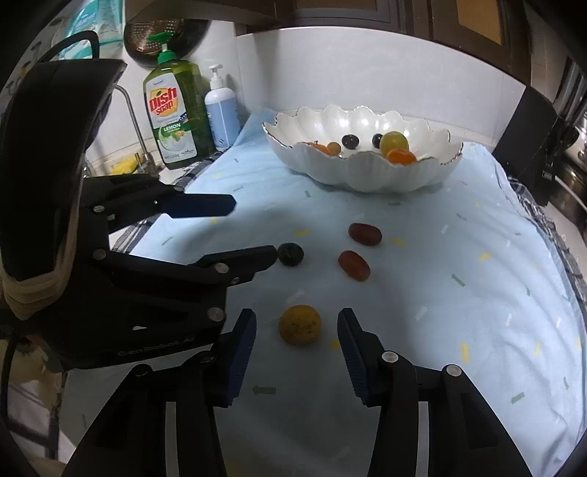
(1) What's the depth to the yellow-brown fruit at x=300, y=324?
[A] 123 cm
[B] 59 cm
[C] 13 cm
[D] 28 cm
Solution: C
(2) I want to know how far the dark fruit at x=290, y=253 is from the white scalloped bowl at x=371, y=176.
[A] 47 cm
[B] 11 cm
[C] 23 cm
Solution: B
(3) What depth would a depth sensor at the camera report for the green dish soap bottle at x=176, y=117?
[A] 65 cm
[B] 32 cm
[C] 134 cm
[D] 276 cm
Solution: B
(4) The blue pump bottle at x=222, y=108 nearer to the lens than the dark fruit at x=290, y=253?
[A] Yes
[B] No
Solution: B
(5) Which has more distance from the camera: the point at x=396, y=285 or the white scalloped bowl at x=371, y=176?
[A] the white scalloped bowl at x=371, y=176
[B] the point at x=396, y=285
Solution: A
(6) The point at x=461, y=146 vs the point at x=369, y=133: is the first one nearer the camera?
[A] No
[B] Yes
Solution: B
